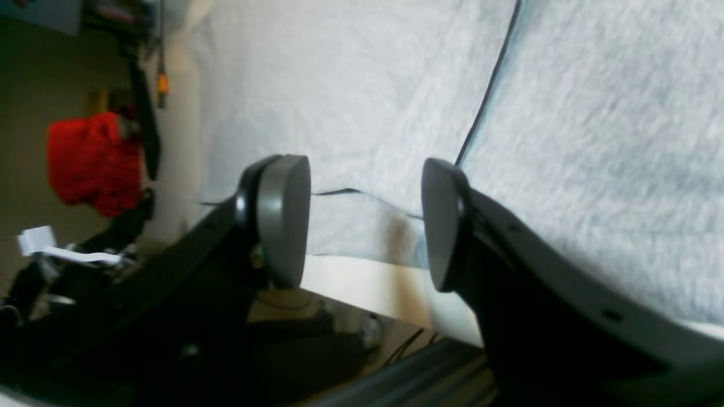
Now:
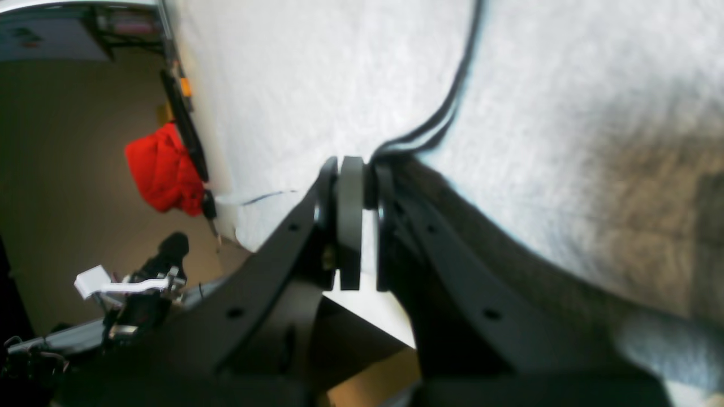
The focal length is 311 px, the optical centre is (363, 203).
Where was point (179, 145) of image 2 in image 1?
[114, 136]
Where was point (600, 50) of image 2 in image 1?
[543, 139]
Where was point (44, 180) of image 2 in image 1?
out of view
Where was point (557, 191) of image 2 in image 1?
[515, 202]
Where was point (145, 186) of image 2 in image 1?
[57, 172]
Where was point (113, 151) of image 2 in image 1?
[23, 125]
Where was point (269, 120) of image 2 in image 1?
[286, 134]
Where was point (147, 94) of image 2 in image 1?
[85, 77]
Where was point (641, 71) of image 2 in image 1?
[558, 151]
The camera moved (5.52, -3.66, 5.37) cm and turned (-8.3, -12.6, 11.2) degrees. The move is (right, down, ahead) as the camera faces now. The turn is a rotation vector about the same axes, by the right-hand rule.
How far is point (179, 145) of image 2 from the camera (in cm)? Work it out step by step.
Match in image 1: (114, 136)
Lens distortion: small
With the camera's turn undone = (114, 136) rotated by (8.3, 12.6, -11.2) degrees = (194, 139)
Disparity in x = 194 − 179 = 15 px
Pixels from centre = 194 − 363 = -169 px
Depth = (focal length × move right − pixels from centre × move ahead) / disparity = (311 × 5.52 − (-169) × 5.37) / 15 = (1716.72 − (-907.53)) / 15 = 2624.25 / 15 = 174.9 cm
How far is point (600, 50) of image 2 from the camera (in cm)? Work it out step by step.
Match in image 1: (543, 139)
Lens distortion: small
With the camera's turn undone = (543, 139) rotated by (8.3, 12.6, -11.2) degrees = (638, 24)
Disparity in x = 638 − 600 = 38 px
Pixels from centre = 638 − 363 = 275 px
Depth = (focal length × move right − pixels from centre × move ahead) / disparity = (311 × 5.52 − 275 × 5.37) / 38 = (1716.72 − 1476.75) / 38 = 239.97 / 38 = 6.3 cm
